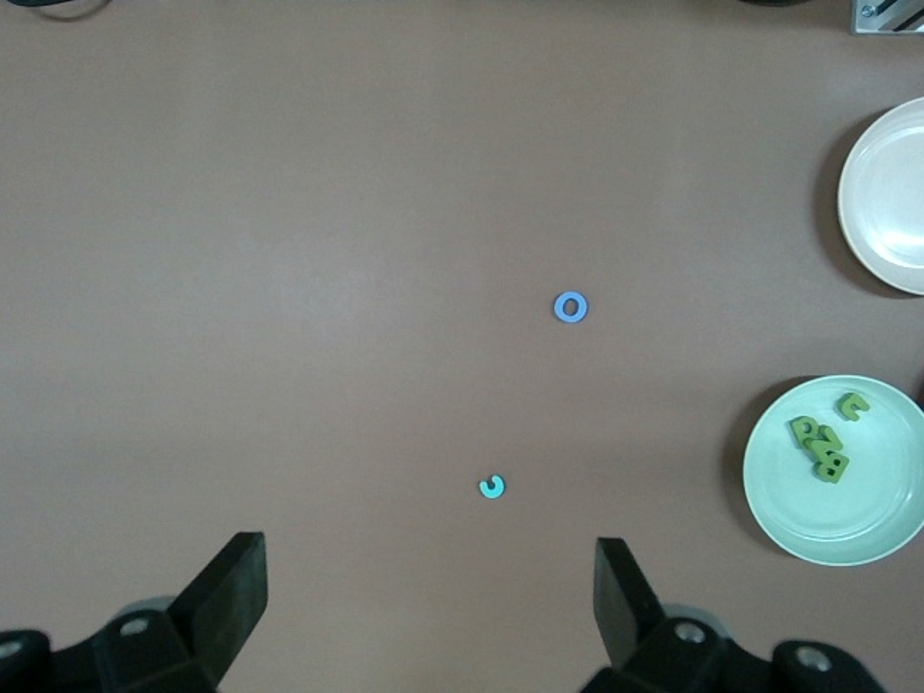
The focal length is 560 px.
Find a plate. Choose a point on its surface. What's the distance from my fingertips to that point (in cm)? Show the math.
Where the fingertips would meet: at (431, 564), depth ≈ 16.4 cm
Plate: at (861, 519), depth ≈ 58.9 cm
Ahead = object depth − fingertip depth = 58.9 − 16.4 = 42.5 cm
Right of the fingertips ≈ 43.0 cm
Down from the fingertips ≈ 11.4 cm
Straight-line distance = √(ahead² + right² + down²) = √(42.5² + 43.0² + 11.4²) = 61.5 cm
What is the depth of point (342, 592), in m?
0.622
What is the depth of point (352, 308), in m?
0.610
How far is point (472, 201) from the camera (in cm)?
60.0
